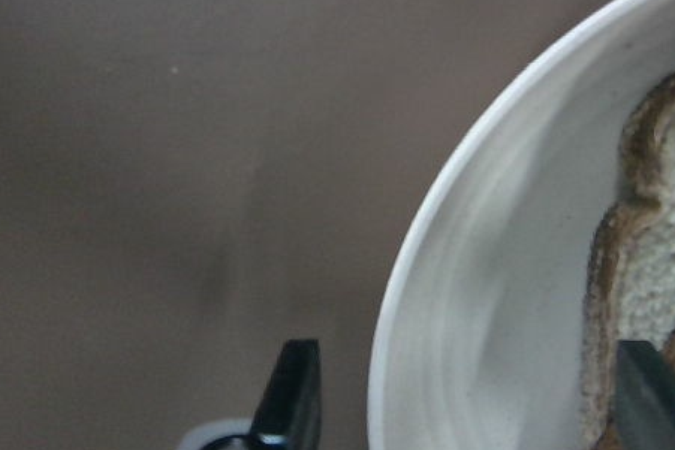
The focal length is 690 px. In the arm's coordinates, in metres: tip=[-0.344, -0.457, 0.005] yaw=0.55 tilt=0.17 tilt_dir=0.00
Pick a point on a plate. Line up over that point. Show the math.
Plate: at (475, 359)
Spot straight below the gripper: (464, 374)
Offset right in the image ≈ 0.003 m
Offset up in the image ≈ 0.003 m
Image right, in the arm's axes = (cos(yaw), sin(yaw)) = (cos(0.55), sin(0.55)) = (0.853, 0.523)
Image up, in the arm's axes = (-sin(yaw), cos(yaw)) = (-0.523, 0.853)
Move = offset right × image right + offset up × image up = 0.003 × (0.853, 0.523) + 0.003 × (-0.523, 0.853) = (0.001, 0.004) m
Target = tip + move = (-0.344, -0.457) + (0.001, 0.004) = (-0.343, -0.453) m
Length of the move = √(0.001² + 0.004²) = 0.004 m
Lined up to begin with (within 0.02 m)? 0.004 < 0.02, so yes
